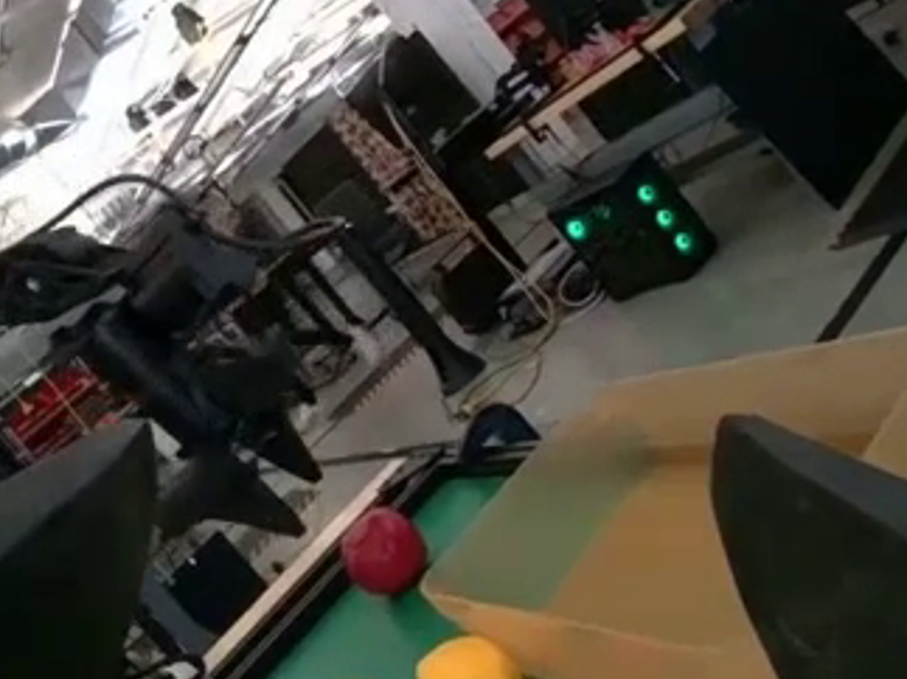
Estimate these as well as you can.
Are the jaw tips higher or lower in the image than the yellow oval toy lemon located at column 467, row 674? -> The jaw tips are higher in the image.
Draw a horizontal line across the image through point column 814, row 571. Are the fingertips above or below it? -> In the image, the fingertips are above point column 814, row 571.
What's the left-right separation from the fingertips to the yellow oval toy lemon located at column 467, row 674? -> 5.3 centimetres right.
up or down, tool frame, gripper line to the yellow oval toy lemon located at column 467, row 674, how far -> Shift 29.4 centimetres down to line up.
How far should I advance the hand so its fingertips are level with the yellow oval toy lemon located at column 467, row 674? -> 28.8 centimetres.
